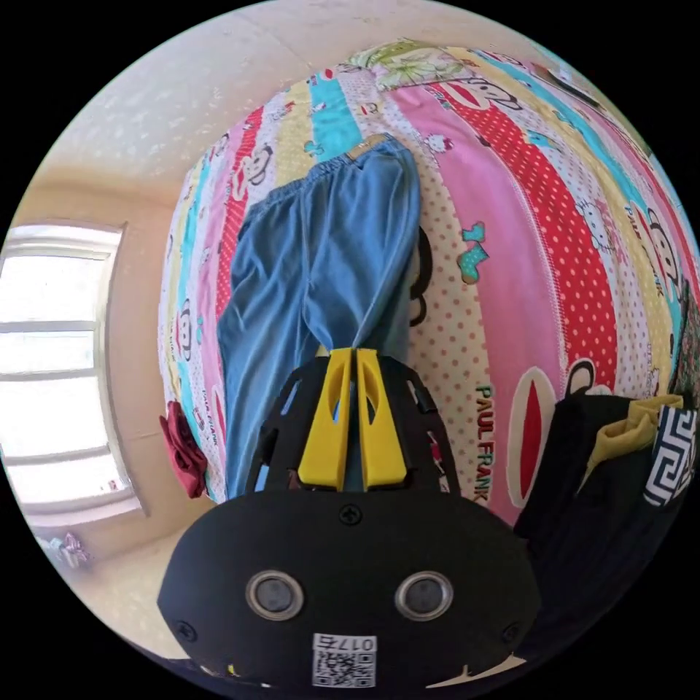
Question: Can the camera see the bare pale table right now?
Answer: Nope.

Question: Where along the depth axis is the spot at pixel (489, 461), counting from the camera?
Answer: 8.2 in.

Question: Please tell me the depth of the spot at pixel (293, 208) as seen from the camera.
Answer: 11.3 in.

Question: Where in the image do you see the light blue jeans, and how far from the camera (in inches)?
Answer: (314, 254), 10.7 in

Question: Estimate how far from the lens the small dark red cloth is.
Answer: 19.0 in.

